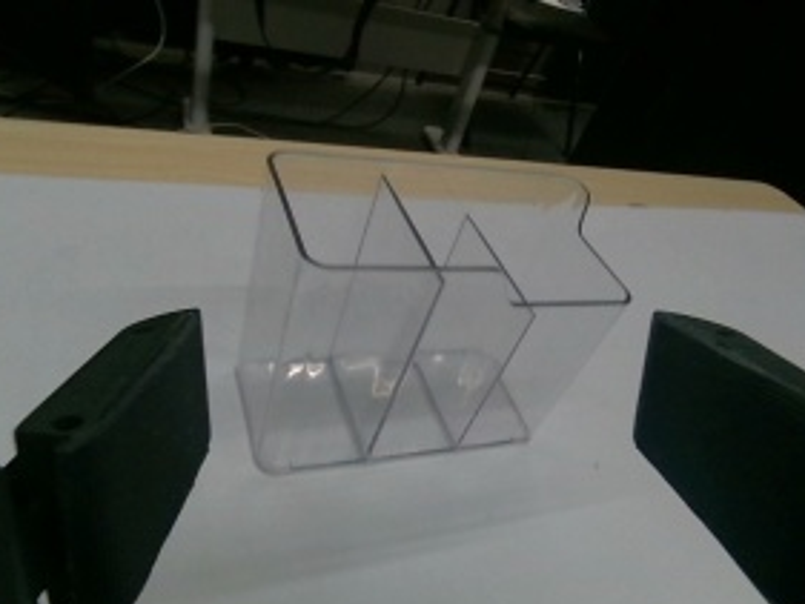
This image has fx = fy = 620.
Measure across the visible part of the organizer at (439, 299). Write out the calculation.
Real size ≈ 11.5 cm
Edges: (423, 453), (445, 165)
Size in pixels = √((445 - 423)² + (453 - 165)²) = 289 px
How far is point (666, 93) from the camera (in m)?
1.293
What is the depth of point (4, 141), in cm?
37.3
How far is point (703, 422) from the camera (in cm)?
9.3
